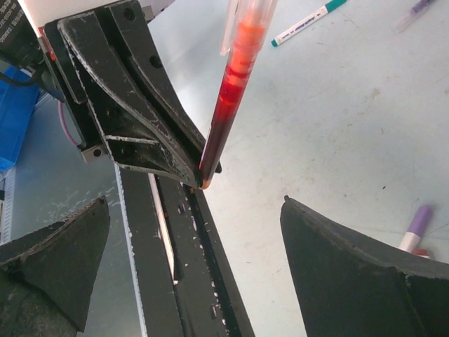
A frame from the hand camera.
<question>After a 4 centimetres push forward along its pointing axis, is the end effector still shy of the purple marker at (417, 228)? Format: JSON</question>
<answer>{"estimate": true}</answer>
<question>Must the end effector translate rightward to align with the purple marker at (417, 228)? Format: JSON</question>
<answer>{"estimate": true}</answer>
